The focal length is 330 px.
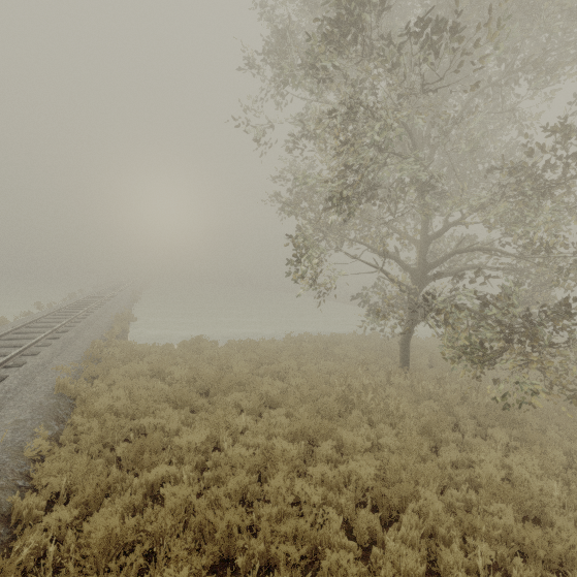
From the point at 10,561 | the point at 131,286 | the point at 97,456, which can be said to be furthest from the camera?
the point at 131,286

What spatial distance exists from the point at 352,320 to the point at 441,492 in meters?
25.6

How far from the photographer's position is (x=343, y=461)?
6.84 m

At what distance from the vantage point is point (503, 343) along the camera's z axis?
8078 millimetres

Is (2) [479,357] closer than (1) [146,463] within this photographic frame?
No

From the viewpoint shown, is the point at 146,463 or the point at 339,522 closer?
the point at 339,522

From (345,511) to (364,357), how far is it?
9.09 meters

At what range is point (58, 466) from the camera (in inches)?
229

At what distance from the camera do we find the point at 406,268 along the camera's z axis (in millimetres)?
12190

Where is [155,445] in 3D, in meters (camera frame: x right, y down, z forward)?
(-2.62, 3.11, 6.48)

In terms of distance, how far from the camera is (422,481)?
230 inches

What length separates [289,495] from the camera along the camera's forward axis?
524cm

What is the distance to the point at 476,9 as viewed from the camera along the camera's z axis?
8996 mm

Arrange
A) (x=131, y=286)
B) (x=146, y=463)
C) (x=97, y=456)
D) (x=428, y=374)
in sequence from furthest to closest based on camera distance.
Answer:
(x=131, y=286) → (x=428, y=374) → (x=97, y=456) → (x=146, y=463)

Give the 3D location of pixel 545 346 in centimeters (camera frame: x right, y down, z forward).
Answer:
(581, 132, 729)

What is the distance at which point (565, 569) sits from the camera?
171 inches

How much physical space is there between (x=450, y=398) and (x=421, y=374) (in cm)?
230

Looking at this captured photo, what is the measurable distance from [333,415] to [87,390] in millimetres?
6891

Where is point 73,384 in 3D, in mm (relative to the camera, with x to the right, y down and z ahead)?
(-6173, 2792, 9581)

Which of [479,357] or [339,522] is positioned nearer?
[339,522]
